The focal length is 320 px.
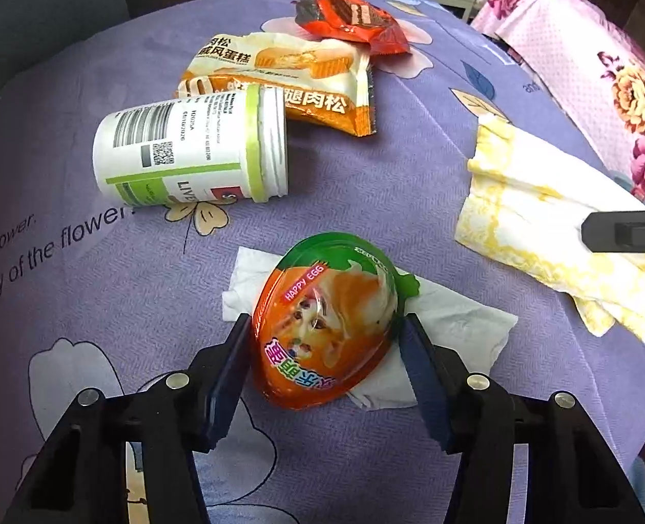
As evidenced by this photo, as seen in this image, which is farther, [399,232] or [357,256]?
[399,232]

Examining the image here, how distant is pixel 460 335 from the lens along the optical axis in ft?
0.406

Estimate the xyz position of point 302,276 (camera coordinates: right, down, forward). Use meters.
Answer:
(-0.006, 0.005, 0.102)

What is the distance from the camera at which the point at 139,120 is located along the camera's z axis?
0.108 meters

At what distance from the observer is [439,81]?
21.0cm

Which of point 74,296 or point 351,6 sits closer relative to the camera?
point 74,296

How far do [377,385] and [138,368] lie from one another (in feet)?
0.335

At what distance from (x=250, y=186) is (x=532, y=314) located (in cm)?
15.6

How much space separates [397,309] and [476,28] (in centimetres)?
82.1

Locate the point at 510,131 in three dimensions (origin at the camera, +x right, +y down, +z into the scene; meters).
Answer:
(0.095, -0.065, 0.129)

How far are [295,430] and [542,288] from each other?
0.150m

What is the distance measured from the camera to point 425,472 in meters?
0.109

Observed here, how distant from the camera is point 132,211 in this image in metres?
0.145

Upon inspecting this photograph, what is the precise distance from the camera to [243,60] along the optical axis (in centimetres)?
17.6

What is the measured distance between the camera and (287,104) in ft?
0.490

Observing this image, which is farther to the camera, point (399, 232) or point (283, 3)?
point (283, 3)

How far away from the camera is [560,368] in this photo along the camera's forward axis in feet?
0.429

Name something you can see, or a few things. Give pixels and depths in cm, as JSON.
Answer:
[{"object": "tissue", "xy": [457, 335], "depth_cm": 12.4}, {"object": "egg", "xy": [329, 320], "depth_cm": 9.5}]
